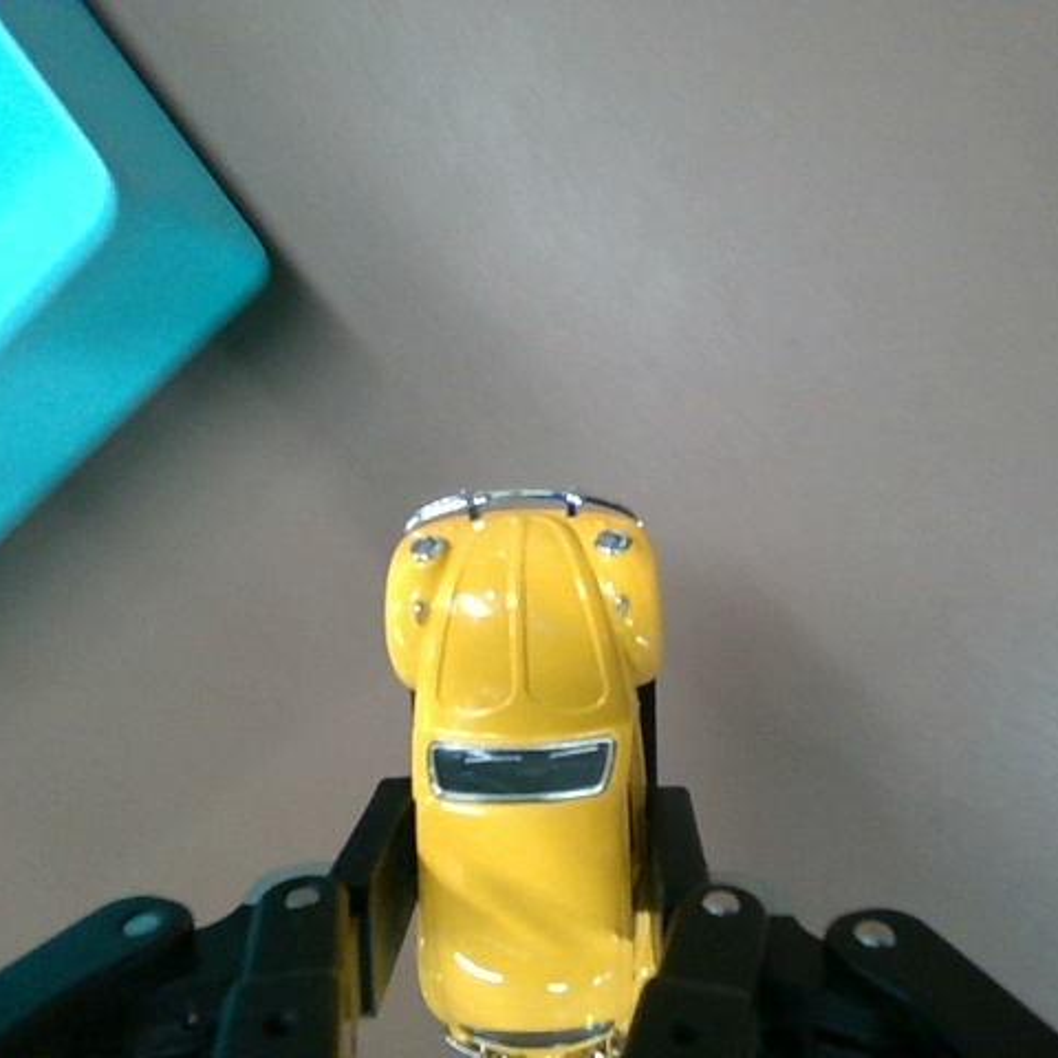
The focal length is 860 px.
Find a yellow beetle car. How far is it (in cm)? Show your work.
Pixel: (523, 611)
Edge pixels: (413, 772), (651, 772)
Span in pixels = 651 - 413 = 238 px
Physical span ≈ 4.1 cm
Depth = focal length × physical span / span in pixels = 860 × 4.1 / 238 = 14.8 cm
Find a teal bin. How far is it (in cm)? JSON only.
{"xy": [98, 307], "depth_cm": 27.9}
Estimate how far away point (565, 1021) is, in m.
0.141
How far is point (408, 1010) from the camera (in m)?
0.368
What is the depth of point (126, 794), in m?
0.384
